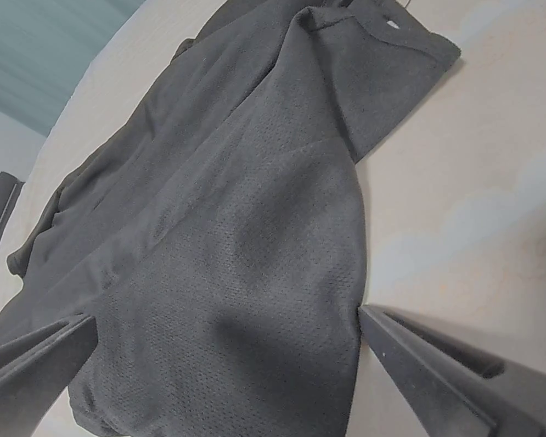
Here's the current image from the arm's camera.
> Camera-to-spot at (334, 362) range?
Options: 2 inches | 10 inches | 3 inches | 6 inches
3 inches
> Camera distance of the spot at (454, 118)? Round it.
4 inches
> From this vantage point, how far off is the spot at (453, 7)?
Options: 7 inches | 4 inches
4 inches
